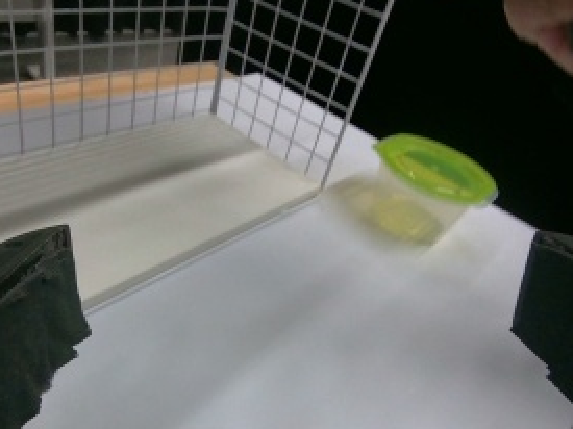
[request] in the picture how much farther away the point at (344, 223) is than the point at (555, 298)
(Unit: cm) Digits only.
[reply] 32.7
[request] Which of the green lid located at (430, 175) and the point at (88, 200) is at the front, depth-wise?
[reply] point at (88, 200)
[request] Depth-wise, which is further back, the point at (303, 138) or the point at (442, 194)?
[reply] point at (303, 138)
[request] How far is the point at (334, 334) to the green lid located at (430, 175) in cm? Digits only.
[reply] 18.0
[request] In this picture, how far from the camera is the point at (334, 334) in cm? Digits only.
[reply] 30.4
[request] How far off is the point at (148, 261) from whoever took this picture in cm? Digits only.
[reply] 29.1
